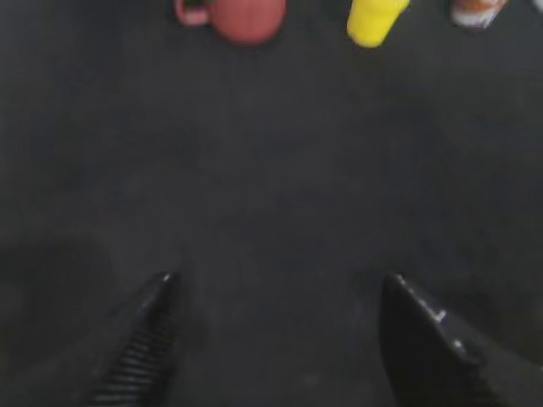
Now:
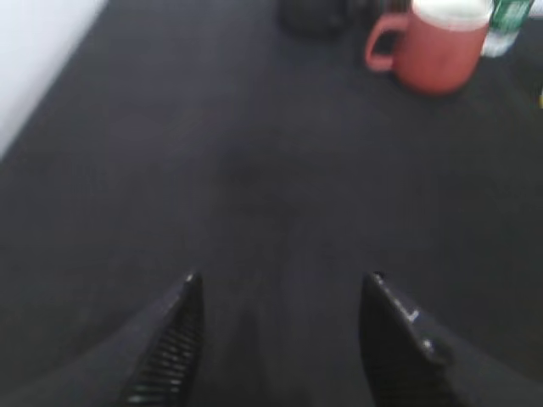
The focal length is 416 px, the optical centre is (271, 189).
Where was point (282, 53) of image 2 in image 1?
[88, 17]
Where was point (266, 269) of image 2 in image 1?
[128, 274]
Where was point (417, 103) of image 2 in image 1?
[239, 55]
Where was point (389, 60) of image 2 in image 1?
[203, 14]
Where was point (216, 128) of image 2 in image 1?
[35, 131]
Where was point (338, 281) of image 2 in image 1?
[196, 264]
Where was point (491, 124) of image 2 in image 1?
[307, 66]
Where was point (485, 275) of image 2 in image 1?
[314, 220]
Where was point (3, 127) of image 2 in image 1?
out of view
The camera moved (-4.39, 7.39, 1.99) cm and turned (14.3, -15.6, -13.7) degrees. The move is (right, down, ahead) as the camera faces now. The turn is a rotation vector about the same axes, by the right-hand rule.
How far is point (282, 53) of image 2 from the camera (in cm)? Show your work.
In image 1: (88, 17)
Lens distortion: small
Without the rotation = (88, 17) rotated by (-14.3, 15.6, 13.7) degrees = (246, 116)
Parallax in y = 116 - 53 = 63 px
Pixels from centre = 116 - 189 = -73 px
Depth = (focal length · move down - pixels from centre · move ahead) / parallax = (416 · 7.39 - (-73) · 1.99) / 63 = (3074.24 - (-145.27)) / 63 = 3219.51 / 63 = 51.1 cm
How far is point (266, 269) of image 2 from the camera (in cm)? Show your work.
In image 1: (128, 274)
Lens distortion: small
Without the rotation = (128, 274) rotated by (-14.3, 15.6, 13.7) degrees = (212, 356)
Parallax in y = 356 - 269 = 87 px
Pixels from centre = 356 - 189 = 167 px
Depth = (focal length · move down - pixels from centre · move ahead) / parallax = (416 · 7.39 - 167 · 1.99) / 87 = (3074.24 - 332.33) / 87 = 2741.91 / 87 = 31.5 cm
